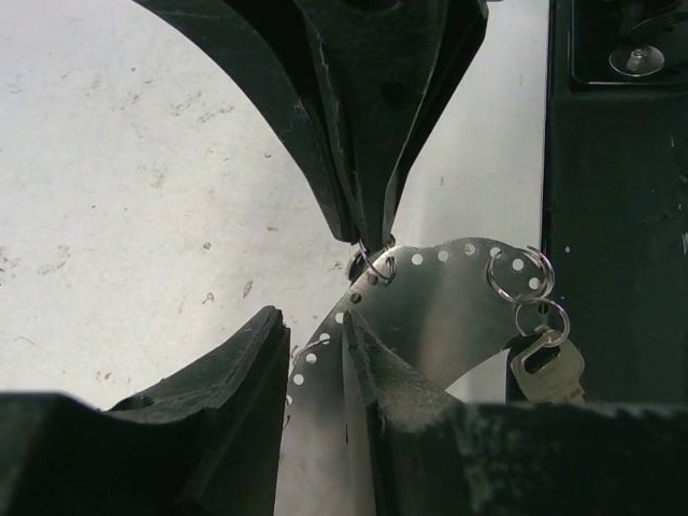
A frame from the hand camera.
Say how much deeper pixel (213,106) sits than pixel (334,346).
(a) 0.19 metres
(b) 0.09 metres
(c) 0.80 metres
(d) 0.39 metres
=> a
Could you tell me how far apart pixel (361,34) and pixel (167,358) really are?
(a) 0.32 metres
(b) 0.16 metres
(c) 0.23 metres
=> c
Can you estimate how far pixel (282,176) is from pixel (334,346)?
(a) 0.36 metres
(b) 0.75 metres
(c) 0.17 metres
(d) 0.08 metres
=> c
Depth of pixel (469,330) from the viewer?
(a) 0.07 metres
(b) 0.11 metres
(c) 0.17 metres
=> c
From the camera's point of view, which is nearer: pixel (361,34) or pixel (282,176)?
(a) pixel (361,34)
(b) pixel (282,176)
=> a
